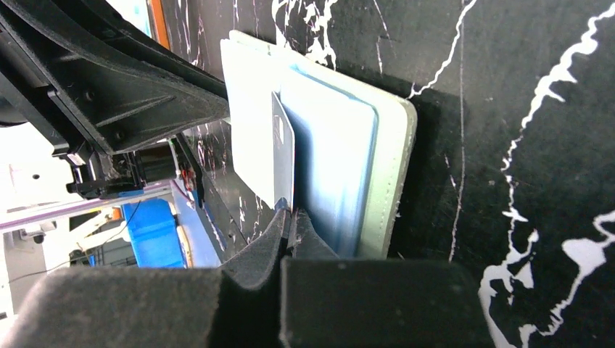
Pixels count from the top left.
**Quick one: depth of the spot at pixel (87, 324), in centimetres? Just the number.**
3.0

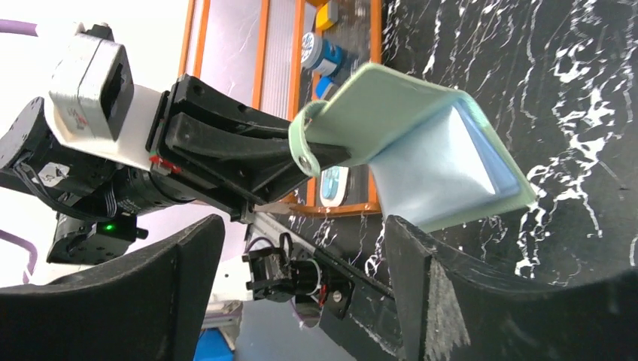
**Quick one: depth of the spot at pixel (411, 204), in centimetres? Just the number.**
23.5

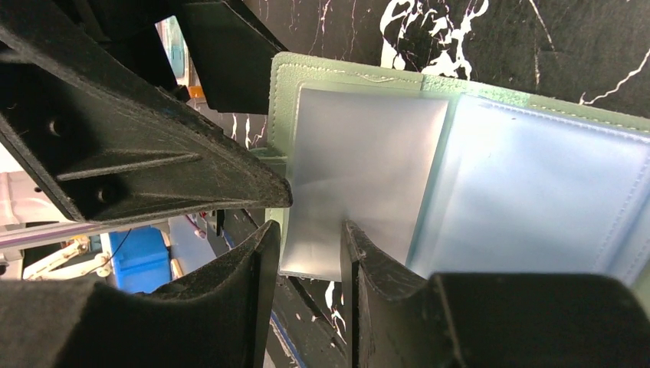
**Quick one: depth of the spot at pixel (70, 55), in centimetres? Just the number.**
9.1

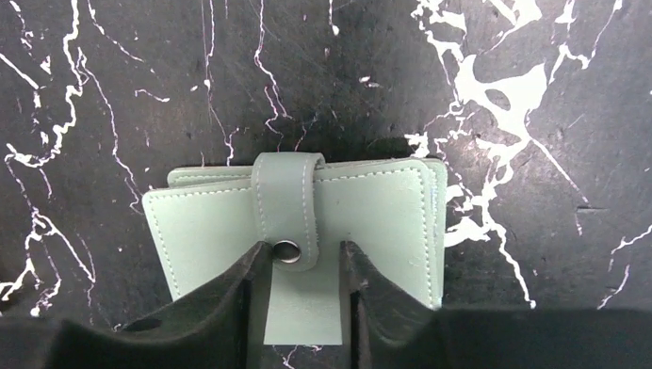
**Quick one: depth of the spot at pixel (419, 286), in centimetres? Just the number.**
14.4

